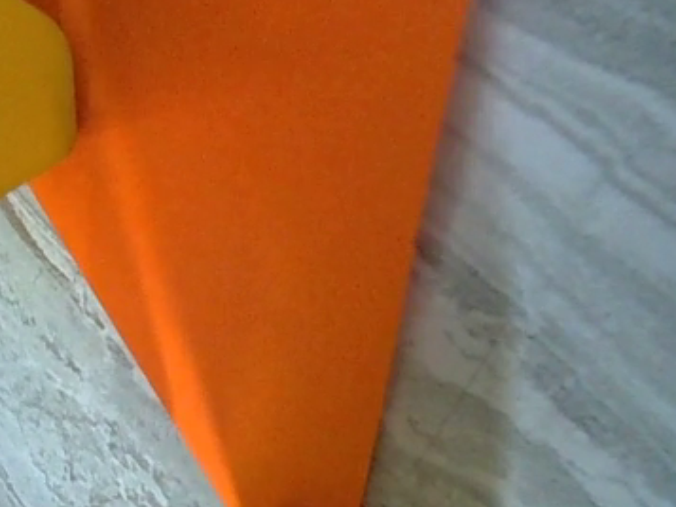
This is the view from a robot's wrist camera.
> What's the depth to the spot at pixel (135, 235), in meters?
0.087
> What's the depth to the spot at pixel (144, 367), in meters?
0.095
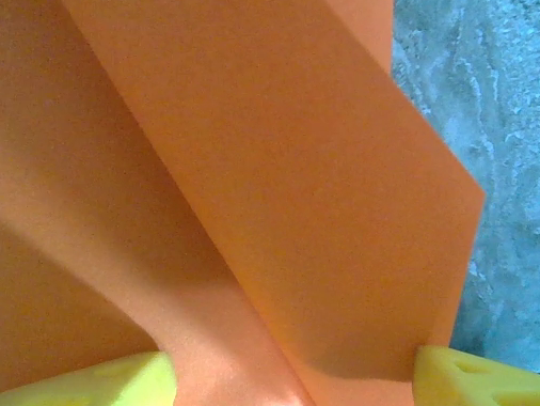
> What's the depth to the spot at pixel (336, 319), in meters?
0.094
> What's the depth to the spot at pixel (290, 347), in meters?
0.101
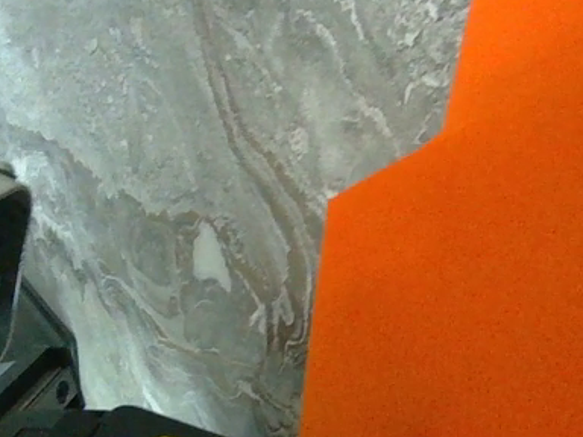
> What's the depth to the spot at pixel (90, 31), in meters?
0.222
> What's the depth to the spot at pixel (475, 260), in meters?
0.071
